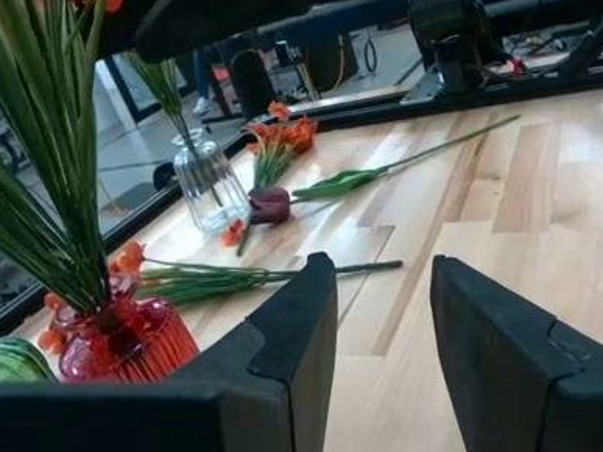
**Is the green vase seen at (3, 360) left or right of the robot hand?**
left

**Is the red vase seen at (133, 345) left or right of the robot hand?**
left

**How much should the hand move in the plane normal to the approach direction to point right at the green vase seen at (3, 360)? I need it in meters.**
0.246 meters left, 0.177 meters down

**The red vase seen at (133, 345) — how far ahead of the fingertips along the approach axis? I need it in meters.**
0.078 meters

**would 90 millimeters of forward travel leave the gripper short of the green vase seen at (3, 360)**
yes

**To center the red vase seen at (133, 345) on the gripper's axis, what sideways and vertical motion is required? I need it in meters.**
0.097 meters left, 0.078 meters down

